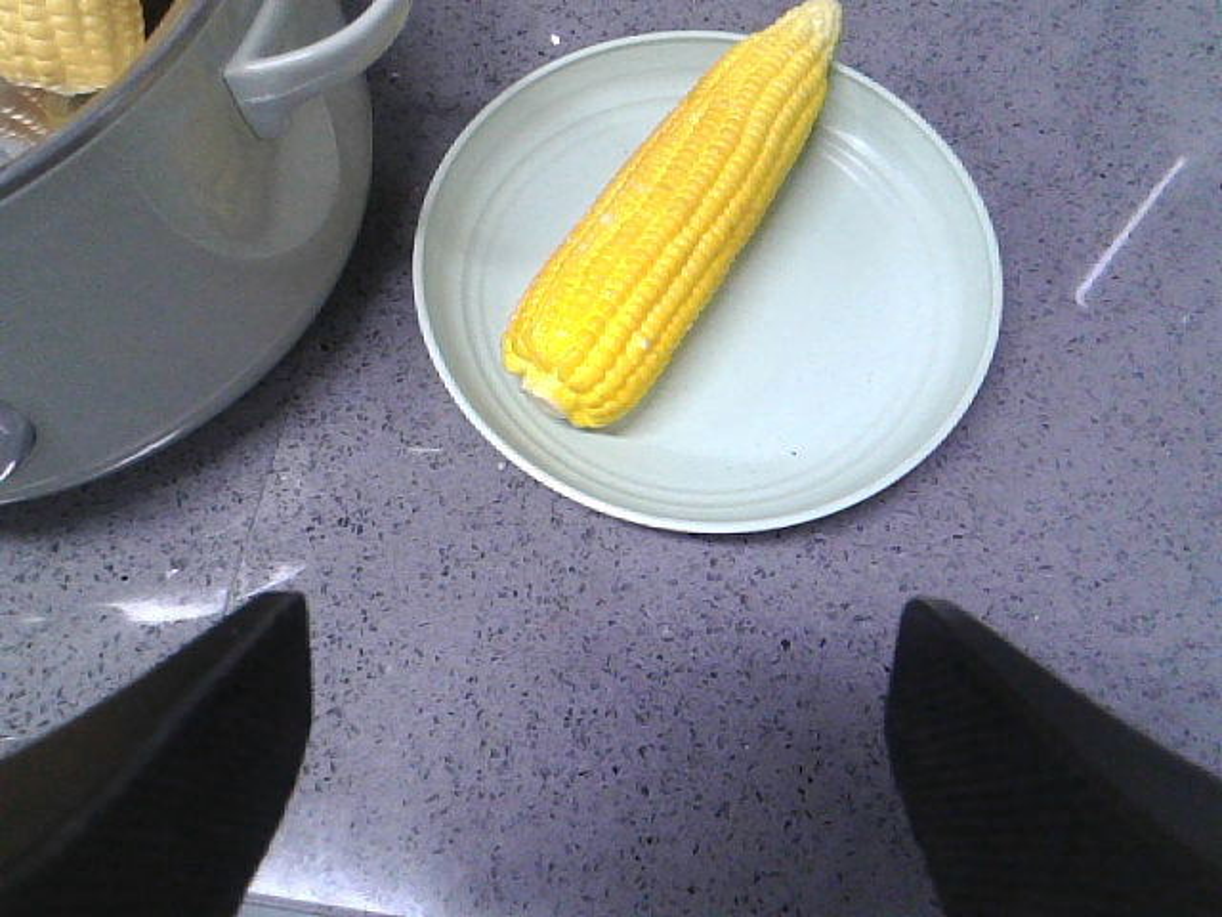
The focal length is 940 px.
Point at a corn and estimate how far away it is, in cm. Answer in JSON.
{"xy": [600, 323], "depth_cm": 28.7}
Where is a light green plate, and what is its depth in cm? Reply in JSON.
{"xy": [837, 354], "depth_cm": 32.7}
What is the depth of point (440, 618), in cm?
29.7
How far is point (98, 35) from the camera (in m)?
0.284
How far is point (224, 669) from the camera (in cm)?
9.4
